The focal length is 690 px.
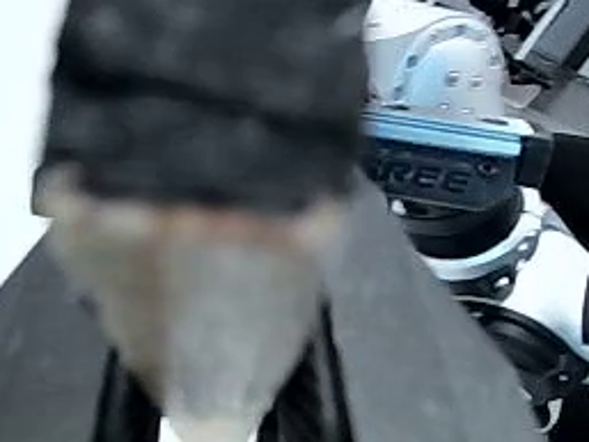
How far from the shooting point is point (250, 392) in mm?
64

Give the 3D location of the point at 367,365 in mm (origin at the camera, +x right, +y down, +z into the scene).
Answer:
(6, 12, 61)

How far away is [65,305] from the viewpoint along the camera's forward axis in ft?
0.212

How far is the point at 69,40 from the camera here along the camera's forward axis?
41 mm

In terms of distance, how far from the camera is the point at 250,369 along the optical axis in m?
0.059

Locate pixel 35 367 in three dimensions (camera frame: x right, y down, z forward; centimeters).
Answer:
(-2.2, 1.3, 6.0)

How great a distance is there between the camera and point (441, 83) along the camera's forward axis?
0.271 m

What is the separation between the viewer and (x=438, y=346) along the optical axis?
0.064 metres

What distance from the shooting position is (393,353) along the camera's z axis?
0.063 m

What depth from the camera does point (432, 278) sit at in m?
0.071

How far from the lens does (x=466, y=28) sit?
27.5 cm
